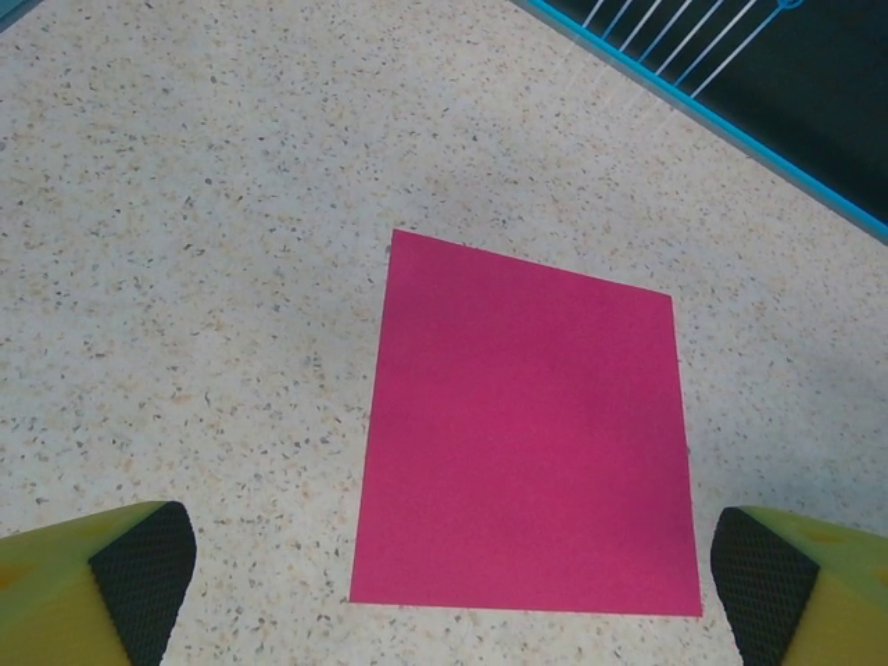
Tell me the sideways distance I'd have to cover to line up with the sheet @ (527,432). (Unit: cm) Round it. Format: JSON Use signs: + is right. -> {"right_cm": 4}
what depth is the sheet @ (527,432) at
(Unit: cm) Round it. Format: JSON -> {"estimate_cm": 29}
